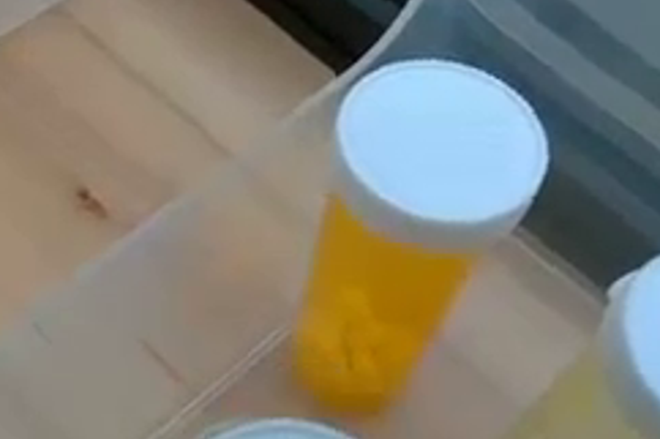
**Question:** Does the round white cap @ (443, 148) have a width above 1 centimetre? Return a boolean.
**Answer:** true

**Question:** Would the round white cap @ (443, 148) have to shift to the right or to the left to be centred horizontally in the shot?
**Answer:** left

